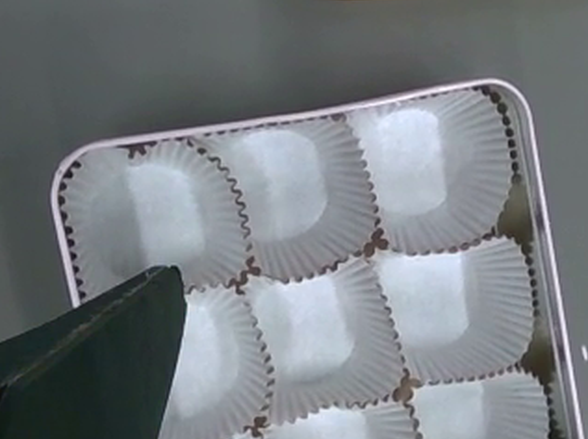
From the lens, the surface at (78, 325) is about 114mm away.
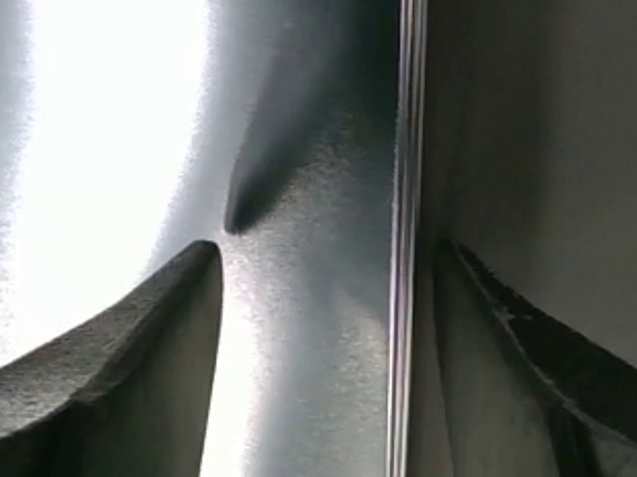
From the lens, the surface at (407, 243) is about 151mm away.
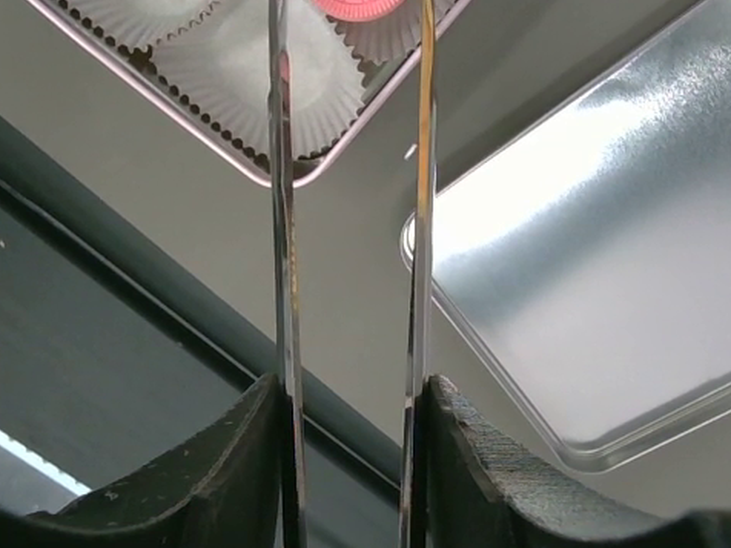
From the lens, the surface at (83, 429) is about 334mm away.
